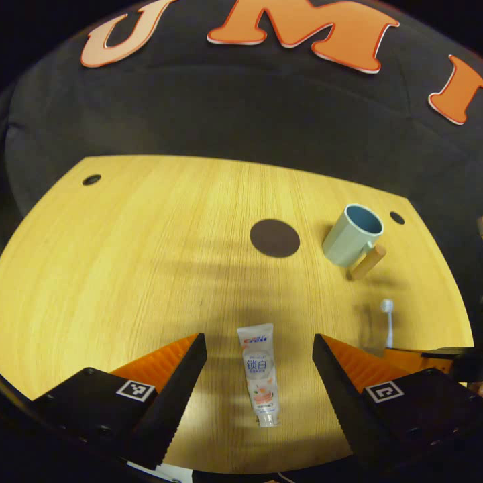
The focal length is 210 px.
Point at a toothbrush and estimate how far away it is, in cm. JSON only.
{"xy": [388, 322], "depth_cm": 34.6}
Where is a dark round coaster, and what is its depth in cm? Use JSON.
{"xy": [274, 237], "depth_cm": 42.8}
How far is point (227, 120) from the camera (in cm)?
46.3
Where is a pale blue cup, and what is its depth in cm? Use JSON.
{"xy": [353, 235], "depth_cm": 33.6}
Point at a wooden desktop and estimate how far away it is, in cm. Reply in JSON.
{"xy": [133, 268], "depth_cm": 32.4}
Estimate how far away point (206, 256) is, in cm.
37.5
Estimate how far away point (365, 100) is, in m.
0.36
